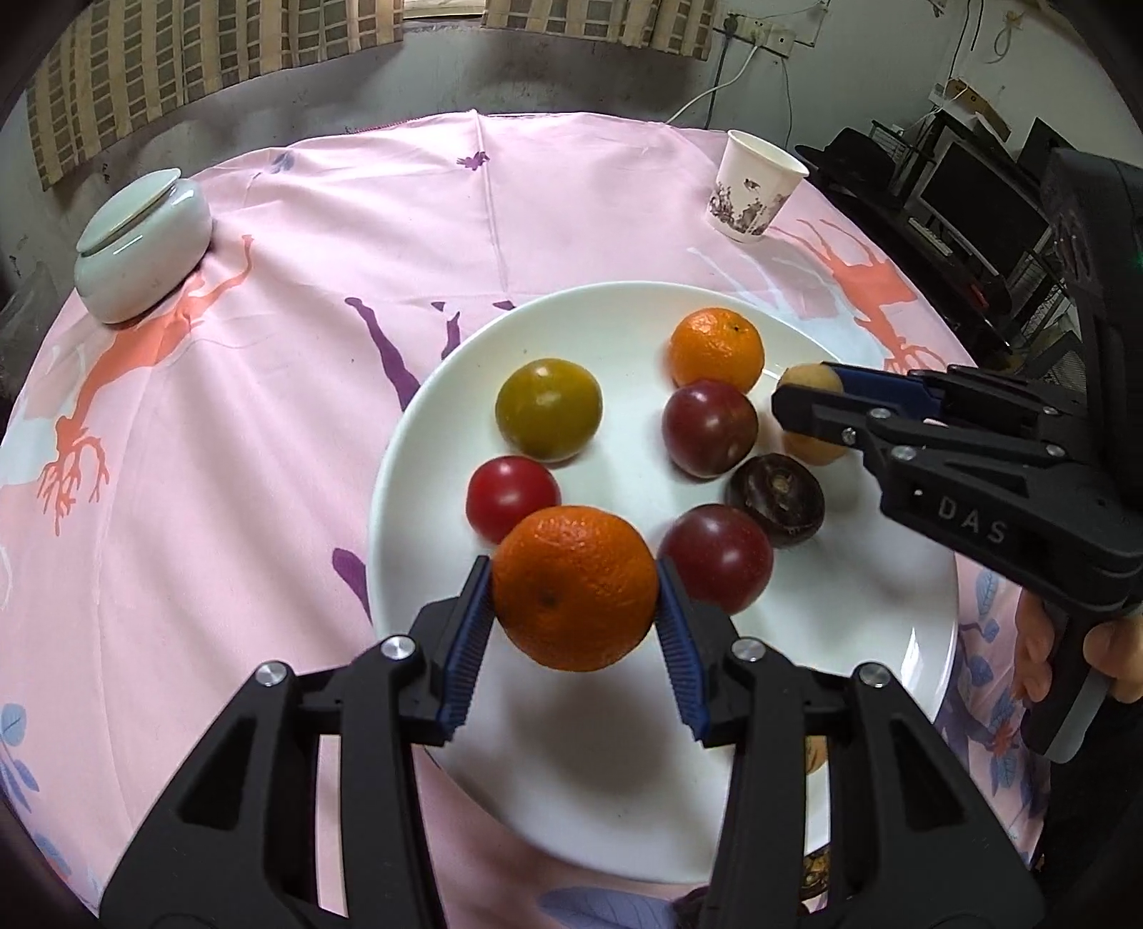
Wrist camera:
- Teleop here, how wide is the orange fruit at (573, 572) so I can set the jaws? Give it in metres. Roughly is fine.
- ~0.04 metres
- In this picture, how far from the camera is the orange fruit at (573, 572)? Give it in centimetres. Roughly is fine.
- ~10 centimetres
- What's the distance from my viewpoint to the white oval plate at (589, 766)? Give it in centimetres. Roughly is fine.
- ~12 centimetres
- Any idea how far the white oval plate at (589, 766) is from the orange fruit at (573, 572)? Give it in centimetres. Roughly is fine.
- ~8 centimetres
